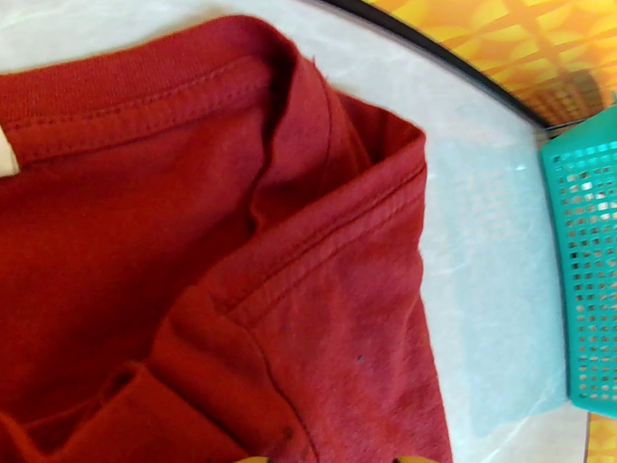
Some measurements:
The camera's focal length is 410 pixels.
**Okay, so there's the teal basket near <589, 164>. Is the red fabric near <260, 330> closer to the camera than that, or farther?**
Closer.

**The red fabric near <260, 330> is the goal: which vertical direction on screen gets the teal basket near <589, 164> there?**
Down.

**In terms of the image's left and right, which way does the teal basket near <589, 164> go to reach the red fabric near <260, 330>?**
Left.

